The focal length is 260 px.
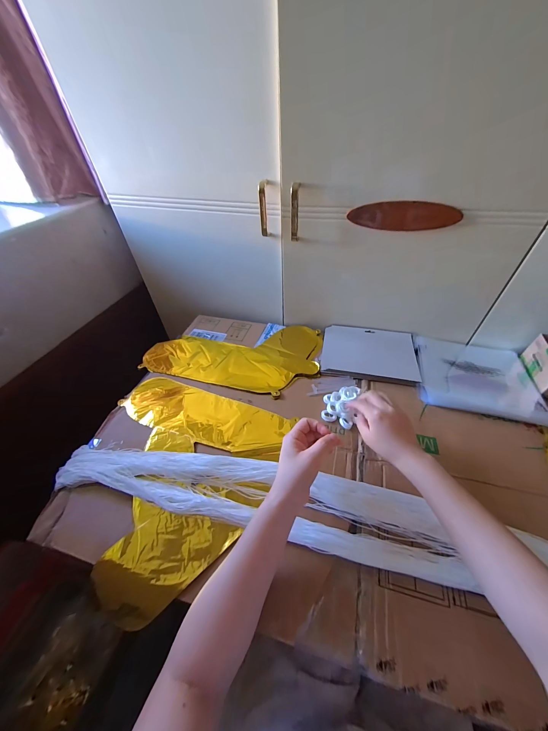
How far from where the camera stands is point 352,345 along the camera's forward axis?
682mm

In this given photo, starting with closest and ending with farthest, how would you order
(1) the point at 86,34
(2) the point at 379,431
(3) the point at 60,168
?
(2) the point at 379,431, (1) the point at 86,34, (3) the point at 60,168

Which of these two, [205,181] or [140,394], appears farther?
[205,181]

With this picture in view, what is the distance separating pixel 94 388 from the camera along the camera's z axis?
0.898m

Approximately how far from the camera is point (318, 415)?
49.9 cm

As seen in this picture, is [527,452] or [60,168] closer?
[527,452]

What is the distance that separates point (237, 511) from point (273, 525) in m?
0.088

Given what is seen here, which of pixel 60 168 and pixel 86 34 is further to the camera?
pixel 60 168

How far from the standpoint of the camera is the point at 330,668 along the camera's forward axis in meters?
0.409

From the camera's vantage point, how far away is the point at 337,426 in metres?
0.481

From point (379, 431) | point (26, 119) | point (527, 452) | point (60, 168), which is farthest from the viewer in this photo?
point (60, 168)

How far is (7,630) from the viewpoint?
27.07 inches

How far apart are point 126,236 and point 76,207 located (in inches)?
7.86

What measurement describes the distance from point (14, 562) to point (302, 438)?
946 mm

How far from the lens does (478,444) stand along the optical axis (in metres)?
0.462

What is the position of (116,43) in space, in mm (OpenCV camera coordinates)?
(-361, -737, 588)

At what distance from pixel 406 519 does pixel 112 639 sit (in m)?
0.830

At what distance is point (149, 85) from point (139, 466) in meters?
0.927

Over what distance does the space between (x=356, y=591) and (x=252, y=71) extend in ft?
3.883

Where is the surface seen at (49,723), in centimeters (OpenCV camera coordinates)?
(-50.3, 80.1, 57.5)

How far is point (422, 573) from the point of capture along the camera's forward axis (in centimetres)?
33.9

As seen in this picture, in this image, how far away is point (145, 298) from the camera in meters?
1.017

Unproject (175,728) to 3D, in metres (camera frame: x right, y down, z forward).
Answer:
(-0.090, 0.331, 0.235)
